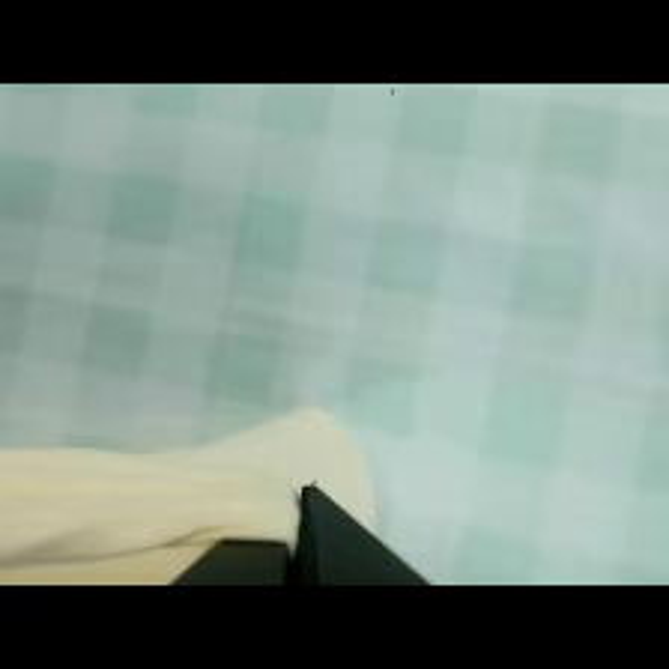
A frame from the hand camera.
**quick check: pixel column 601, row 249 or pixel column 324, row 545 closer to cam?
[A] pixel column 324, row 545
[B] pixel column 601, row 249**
A

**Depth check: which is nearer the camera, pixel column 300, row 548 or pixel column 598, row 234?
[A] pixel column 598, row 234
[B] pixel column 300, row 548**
B

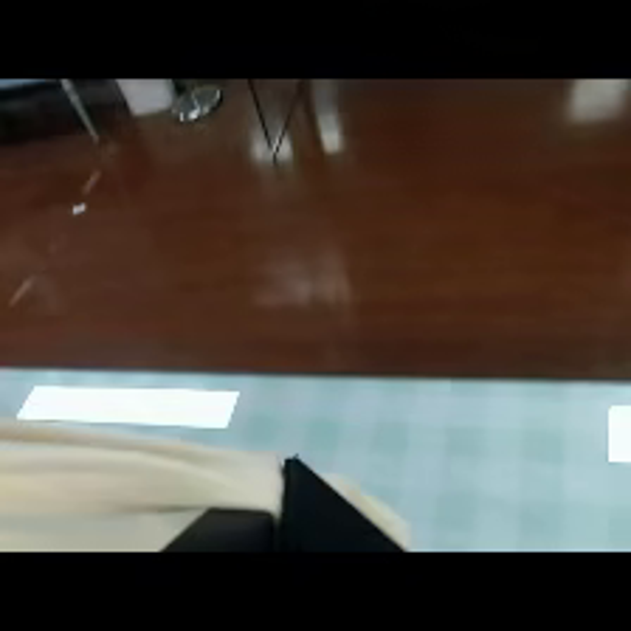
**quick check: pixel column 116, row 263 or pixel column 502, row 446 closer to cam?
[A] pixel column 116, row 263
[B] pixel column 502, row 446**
B

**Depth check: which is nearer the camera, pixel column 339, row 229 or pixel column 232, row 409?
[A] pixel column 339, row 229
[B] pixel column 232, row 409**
B

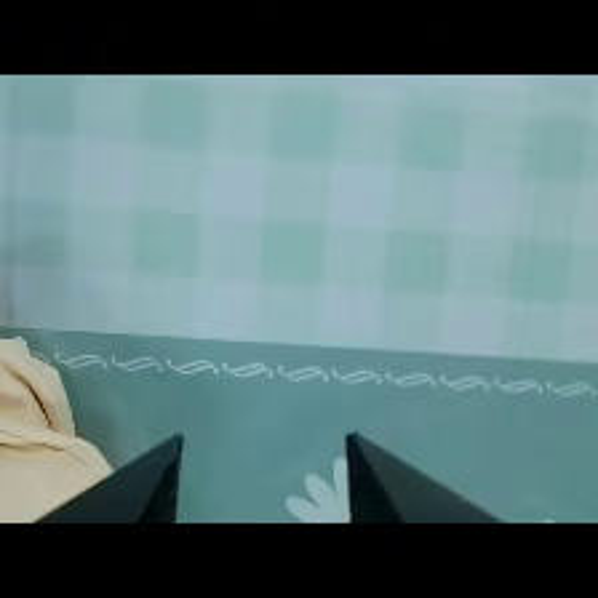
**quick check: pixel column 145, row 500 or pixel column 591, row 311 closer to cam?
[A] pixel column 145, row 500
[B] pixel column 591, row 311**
A

